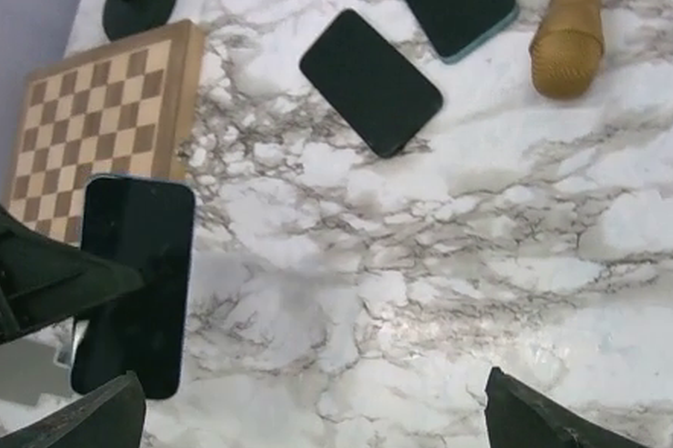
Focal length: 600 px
**Question:** What left-right shift would put the TCP in line with the dark phone at column 139, row 220?
**Answer:** left 4.9in

**Question:** Robot, how far forward along the gripper's pointing direction is the dark phone at column 139, row 220 from your fingertips?
**Answer:** roughly 8.7in

